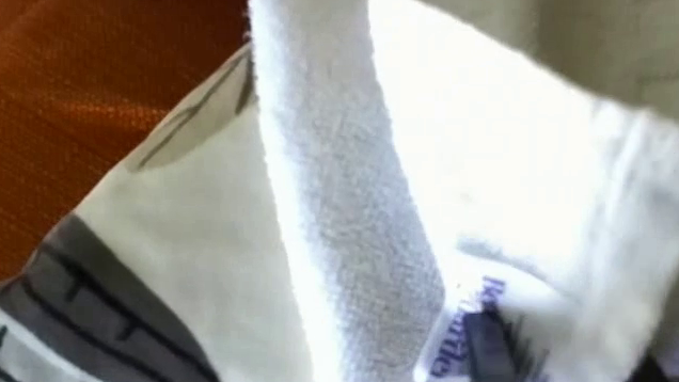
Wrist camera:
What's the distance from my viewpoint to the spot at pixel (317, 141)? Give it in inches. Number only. 6.6
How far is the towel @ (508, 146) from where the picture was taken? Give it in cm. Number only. 15.1
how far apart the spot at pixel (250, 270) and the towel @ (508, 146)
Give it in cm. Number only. 6.7
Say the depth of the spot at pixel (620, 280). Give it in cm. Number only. 14.0
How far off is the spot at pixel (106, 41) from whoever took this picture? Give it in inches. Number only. 13.6
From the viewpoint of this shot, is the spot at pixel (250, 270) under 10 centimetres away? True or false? false
